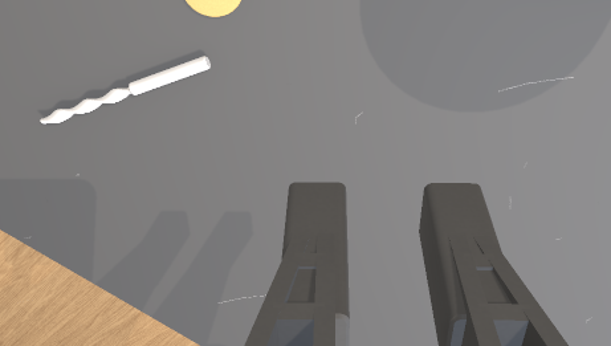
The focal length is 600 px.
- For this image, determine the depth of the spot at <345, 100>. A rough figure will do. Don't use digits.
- twenty-three centimetres
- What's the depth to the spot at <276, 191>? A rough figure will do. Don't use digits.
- twenty-six centimetres
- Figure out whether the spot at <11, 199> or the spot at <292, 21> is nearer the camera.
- the spot at <292, 21>
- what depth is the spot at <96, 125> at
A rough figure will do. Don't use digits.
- twenty-five centimetres
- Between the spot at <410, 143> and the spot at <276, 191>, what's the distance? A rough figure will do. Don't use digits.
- six centimetres
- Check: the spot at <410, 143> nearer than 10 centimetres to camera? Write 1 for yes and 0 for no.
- 0
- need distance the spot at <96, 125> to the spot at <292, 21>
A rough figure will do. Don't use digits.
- nine centimetres
